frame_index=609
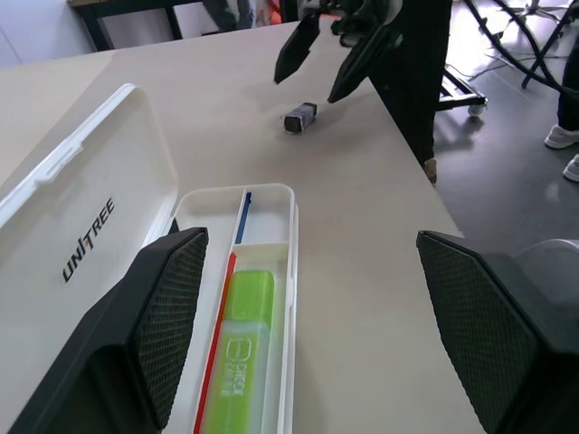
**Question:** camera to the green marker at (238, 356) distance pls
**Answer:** ~6.0 inches

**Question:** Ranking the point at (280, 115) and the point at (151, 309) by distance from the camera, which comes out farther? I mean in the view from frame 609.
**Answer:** The point at (280, 115)

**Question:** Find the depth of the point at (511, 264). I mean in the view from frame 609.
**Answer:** ~2.8 inches

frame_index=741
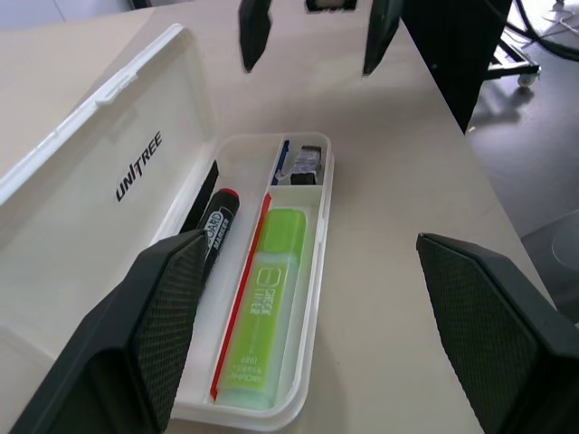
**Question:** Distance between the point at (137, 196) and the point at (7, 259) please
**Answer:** ~3.0 inches

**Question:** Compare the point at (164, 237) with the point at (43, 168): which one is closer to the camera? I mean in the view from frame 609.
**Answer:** The point at (164, 237)

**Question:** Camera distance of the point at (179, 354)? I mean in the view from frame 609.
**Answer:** ~3.0 inches

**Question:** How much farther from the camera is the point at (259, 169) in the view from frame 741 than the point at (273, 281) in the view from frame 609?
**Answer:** 2.7 inches

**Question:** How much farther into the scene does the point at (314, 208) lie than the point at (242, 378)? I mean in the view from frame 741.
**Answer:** ~2.7 inches

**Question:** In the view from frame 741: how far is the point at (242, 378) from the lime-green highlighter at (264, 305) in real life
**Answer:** ~1.4 inches

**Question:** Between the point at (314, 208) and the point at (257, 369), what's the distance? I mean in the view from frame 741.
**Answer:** ~4.0 inches

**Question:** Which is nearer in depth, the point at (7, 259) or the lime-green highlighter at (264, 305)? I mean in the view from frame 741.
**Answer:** The point at (7, 259)

